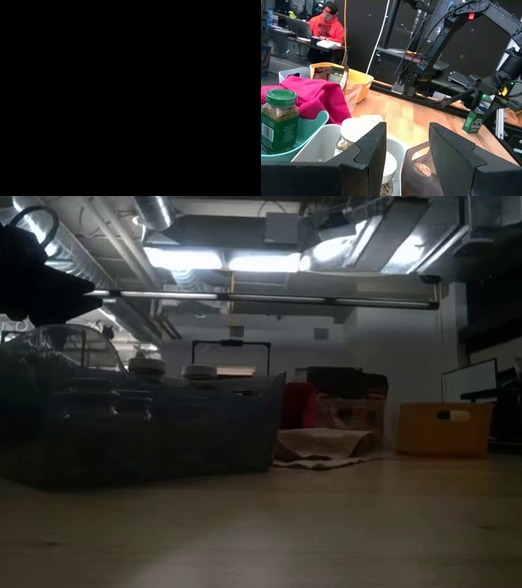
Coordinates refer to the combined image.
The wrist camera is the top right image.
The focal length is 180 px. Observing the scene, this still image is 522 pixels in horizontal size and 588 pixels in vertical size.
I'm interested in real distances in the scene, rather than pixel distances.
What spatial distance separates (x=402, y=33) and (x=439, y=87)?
2322mm

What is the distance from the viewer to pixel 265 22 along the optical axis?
224.1 centimetres

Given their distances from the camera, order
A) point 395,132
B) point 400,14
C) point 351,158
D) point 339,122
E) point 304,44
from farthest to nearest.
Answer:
point 400,14
point 304,44
point 395,132
point 339,122
point 351,158

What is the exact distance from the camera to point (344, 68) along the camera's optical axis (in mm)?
542

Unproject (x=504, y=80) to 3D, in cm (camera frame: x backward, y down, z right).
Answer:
(-53.7, -5.3, 33.9)

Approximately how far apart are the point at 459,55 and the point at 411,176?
3.266m

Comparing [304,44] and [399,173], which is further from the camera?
[304,44]

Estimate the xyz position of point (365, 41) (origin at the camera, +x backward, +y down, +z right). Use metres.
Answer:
(-3.278, -1.059, -0.485)

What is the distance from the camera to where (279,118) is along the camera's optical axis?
276 mm

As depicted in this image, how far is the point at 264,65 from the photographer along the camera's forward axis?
286.2 centimetres

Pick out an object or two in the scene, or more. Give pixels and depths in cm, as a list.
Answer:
- green tin (475, 121): 63.9 cm

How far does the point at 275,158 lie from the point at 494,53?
357.5 centimetres

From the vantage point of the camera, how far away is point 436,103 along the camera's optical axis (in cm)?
81.3

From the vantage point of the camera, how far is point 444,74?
131.2 centimetres

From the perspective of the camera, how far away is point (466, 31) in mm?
3045

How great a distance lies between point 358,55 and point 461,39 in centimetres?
189.6

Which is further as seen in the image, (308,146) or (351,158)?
(308,146)

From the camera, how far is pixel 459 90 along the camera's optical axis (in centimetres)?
108.4
